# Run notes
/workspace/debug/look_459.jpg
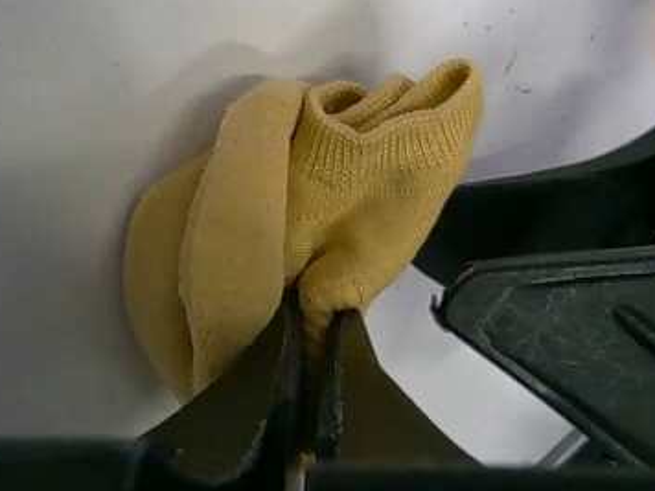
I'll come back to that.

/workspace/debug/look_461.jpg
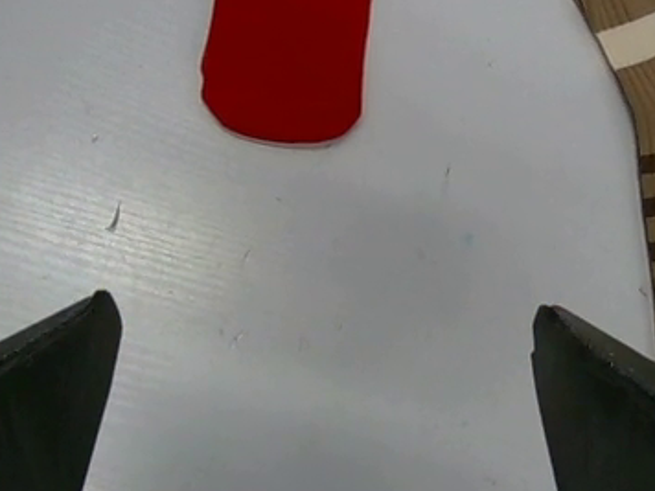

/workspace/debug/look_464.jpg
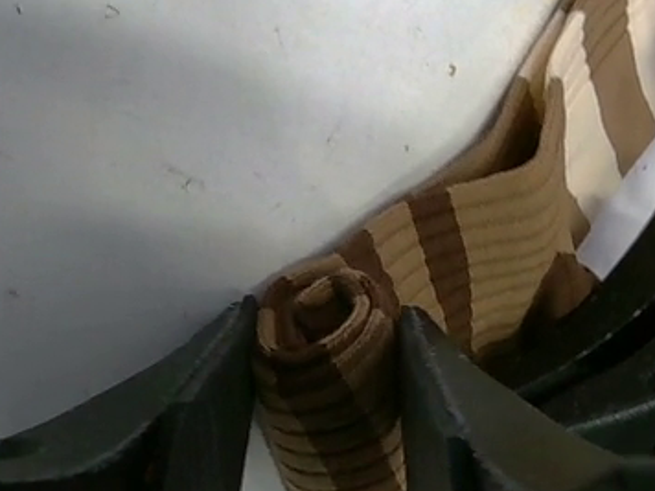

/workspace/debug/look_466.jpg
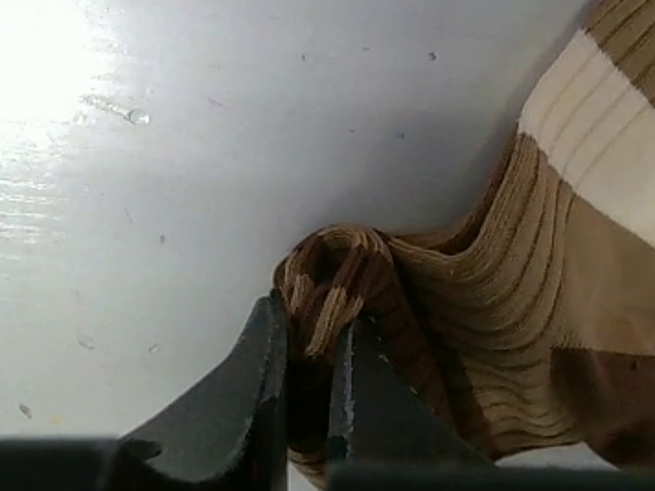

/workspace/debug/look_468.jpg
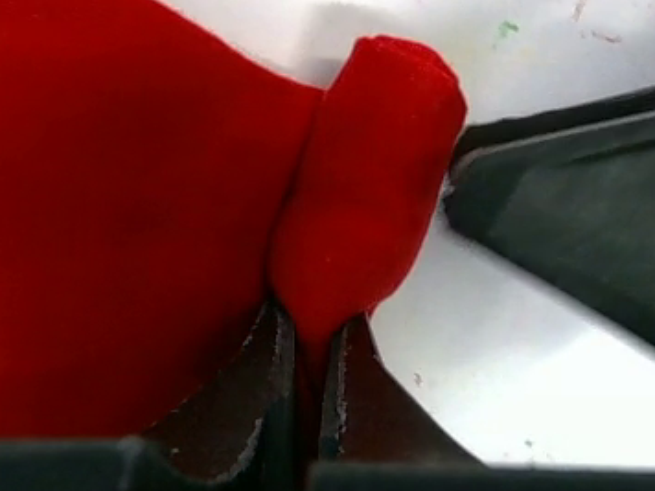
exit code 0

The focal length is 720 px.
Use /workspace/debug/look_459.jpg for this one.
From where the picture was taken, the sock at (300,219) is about 13.7 cm away.
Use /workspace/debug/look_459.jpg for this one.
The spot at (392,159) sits 13.4 cm from the camera.
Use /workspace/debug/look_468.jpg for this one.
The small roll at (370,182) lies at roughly 13.3 cm from the camera.
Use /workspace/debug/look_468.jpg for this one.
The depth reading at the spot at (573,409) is 23.7 cm.
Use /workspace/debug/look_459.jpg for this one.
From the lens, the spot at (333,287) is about 13.5 cm away.
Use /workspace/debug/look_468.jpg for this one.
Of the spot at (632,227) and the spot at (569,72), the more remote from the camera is the spot at (569,72).
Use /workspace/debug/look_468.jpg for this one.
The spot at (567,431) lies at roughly 23.8 cm from the camera.
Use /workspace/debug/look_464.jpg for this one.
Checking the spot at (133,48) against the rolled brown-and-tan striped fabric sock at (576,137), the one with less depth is the spot at (133,48).
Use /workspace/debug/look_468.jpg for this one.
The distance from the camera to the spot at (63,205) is 12.5 cm.
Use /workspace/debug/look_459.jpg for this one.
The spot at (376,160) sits 13.4 cm from the camera.
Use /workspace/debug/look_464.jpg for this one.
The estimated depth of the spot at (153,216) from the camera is 13.3 cm.
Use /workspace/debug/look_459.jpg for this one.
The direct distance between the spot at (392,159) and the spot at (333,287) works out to 2.6 cm.
